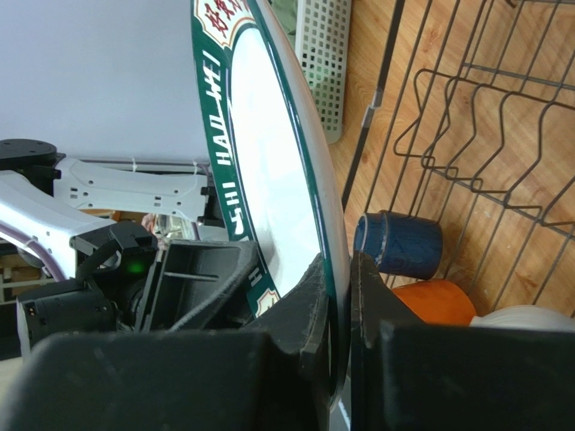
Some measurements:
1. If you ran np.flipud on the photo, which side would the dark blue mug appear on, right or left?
right
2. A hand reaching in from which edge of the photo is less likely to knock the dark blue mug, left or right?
left
